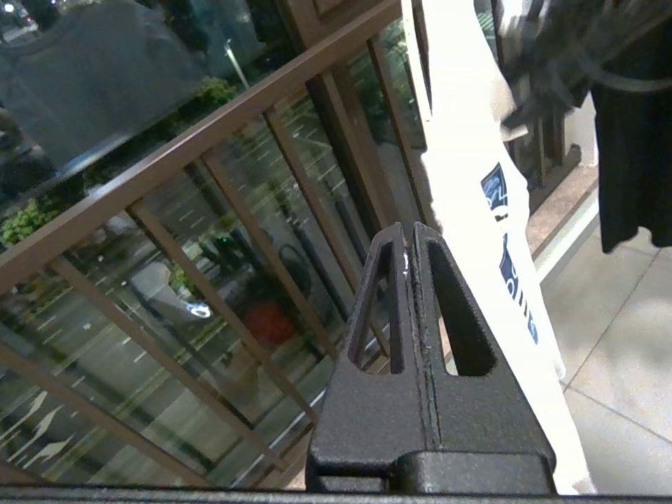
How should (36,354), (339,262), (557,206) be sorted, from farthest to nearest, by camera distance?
(557,206) > (339,262) > (36,354)

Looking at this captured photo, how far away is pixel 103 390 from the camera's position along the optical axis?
0.76m

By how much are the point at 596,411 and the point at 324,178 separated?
962 millimetres

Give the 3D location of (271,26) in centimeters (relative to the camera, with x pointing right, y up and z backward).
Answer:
(-10.3, 36.6, -75.0)

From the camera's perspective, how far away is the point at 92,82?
638 millimetres

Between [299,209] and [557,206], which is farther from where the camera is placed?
[557,206]

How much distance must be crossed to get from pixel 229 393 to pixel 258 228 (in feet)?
1.13

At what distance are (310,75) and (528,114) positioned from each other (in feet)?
1.26

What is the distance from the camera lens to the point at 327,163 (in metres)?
0.92

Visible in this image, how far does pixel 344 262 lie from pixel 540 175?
30.78 inches

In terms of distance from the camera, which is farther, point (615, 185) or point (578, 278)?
point (578, 278)

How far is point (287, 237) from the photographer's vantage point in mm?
905

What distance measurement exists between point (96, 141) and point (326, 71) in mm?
379

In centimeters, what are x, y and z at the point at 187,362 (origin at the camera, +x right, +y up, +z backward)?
(-26.7, -20.1, -84.2)

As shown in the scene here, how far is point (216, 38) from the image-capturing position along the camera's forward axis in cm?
71.2

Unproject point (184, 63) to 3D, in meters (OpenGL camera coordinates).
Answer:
(-0.225, 0.282, -0.698)

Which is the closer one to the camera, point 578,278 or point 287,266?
point 287,266

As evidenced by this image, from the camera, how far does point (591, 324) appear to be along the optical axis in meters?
1.36

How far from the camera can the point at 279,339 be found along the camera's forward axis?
0.97 m

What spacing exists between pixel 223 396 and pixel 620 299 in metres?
1.23

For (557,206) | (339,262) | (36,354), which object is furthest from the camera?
(557,206)

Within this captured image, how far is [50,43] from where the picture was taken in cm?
59.7

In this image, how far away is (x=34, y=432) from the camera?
0.72 meters
